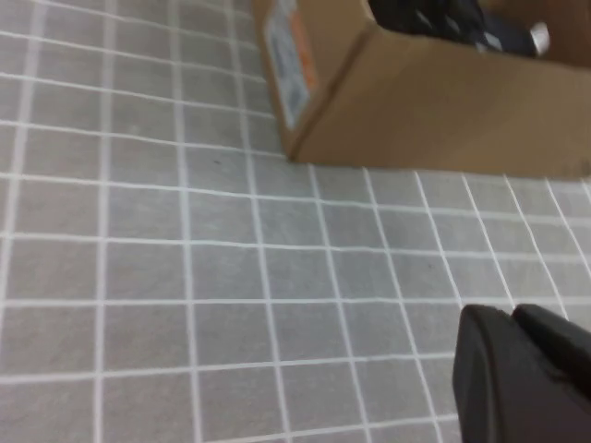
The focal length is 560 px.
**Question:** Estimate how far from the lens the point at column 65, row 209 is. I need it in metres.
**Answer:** 0.322 metres.

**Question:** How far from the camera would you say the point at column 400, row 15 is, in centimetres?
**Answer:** 44.3 centimetres.

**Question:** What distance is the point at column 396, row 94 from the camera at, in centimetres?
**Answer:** 35.1 centimetres.

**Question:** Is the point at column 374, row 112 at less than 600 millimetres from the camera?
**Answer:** Yes.

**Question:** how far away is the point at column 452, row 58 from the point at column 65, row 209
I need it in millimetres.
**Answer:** 243 millimetres.

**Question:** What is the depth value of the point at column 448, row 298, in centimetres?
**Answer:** 39.2 centimetres.

